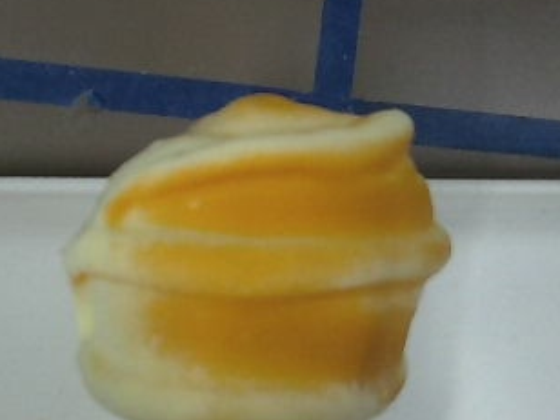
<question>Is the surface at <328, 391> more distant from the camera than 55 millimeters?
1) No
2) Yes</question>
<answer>2</answer>
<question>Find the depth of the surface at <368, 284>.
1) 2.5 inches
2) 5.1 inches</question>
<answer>2</answer>
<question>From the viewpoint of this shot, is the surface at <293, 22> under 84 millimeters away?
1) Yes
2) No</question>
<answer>2</answer>
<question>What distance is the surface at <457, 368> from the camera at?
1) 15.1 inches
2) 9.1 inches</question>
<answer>2</answer>
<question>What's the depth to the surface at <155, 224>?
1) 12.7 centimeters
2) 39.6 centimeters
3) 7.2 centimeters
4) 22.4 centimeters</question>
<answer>1</answer>
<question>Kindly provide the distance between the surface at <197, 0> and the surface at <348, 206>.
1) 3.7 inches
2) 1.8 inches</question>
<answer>1</answer>
